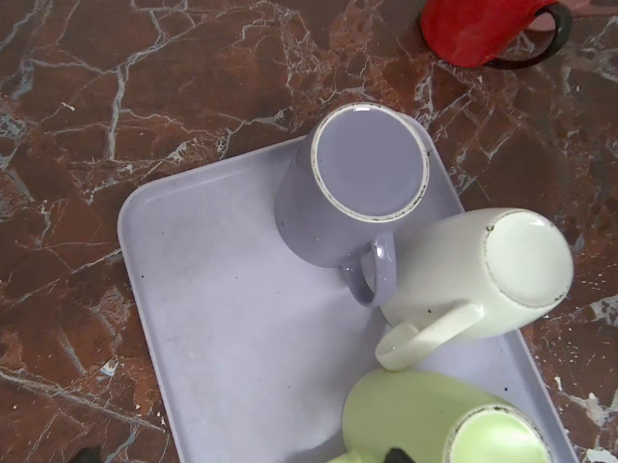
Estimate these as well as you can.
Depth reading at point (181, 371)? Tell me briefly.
Roughly 24.8 cm from the viewpoint.

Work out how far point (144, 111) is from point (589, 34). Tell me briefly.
Close to 45.5 cm.

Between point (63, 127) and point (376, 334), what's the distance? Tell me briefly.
Approximately 29.5 cm.

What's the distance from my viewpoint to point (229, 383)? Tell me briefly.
It's roughly 25.5 cm from the lens.

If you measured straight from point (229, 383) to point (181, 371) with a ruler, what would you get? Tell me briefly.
My estimate is 3.6 cm.

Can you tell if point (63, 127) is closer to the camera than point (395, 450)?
No.

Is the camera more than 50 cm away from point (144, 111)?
No.

